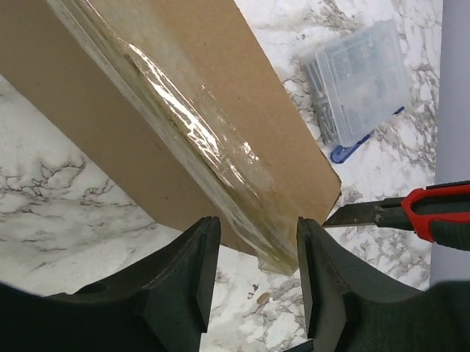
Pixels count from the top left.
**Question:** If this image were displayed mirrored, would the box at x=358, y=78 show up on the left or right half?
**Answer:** Left

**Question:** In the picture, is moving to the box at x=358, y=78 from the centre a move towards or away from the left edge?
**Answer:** Away from

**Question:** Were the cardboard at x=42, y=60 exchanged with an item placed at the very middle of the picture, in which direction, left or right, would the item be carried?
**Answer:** Left

